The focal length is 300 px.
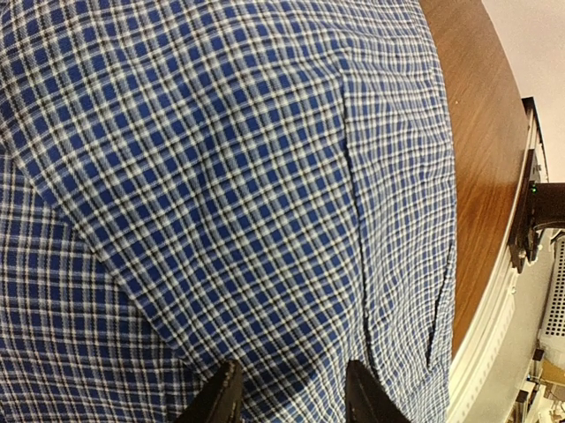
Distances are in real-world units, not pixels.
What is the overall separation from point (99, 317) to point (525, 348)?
65.1cm

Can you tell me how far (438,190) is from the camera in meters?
0.15

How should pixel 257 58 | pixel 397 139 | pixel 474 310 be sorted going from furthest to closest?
1. pixel 474 310
2. pixel 397 139
3. pixel 257 58

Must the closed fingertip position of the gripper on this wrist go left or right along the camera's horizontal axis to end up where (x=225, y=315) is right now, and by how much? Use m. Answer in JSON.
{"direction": "left", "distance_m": 0.023}

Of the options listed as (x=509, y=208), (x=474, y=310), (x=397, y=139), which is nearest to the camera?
(x=397, y=139)

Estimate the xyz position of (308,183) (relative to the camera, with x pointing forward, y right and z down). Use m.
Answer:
(0.100, 0.006, -0.012)

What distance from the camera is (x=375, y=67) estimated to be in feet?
0.39

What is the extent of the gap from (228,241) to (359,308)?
0.07 meters

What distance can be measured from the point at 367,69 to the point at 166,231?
10.4cm

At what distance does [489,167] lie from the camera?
24.2 cm

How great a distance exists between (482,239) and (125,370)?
11.00 inches

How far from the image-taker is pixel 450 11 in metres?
0.21

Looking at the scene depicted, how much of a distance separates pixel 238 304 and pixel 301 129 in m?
0.06

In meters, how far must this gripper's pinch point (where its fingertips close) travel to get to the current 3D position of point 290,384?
0.01

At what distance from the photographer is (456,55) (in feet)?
0.69

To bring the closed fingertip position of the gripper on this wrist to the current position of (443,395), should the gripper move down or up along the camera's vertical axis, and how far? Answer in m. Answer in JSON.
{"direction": "down", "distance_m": 0.091}

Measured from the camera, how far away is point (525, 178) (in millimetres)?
320

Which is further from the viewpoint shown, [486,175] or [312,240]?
[486,175]

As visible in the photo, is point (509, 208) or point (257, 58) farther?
point (509, 208)

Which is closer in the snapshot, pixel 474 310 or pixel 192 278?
pixel 192 278

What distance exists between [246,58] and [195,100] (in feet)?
0.07

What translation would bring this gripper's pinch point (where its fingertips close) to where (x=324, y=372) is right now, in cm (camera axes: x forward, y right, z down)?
(1.4, 1.3, 0.7)

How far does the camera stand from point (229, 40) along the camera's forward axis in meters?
0.08

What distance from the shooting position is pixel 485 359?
26.4 cm

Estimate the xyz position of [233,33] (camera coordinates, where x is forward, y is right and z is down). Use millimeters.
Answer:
(80, -18, -59)

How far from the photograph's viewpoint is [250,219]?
93 mm

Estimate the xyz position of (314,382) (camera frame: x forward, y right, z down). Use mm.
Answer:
(105, 10, 64)
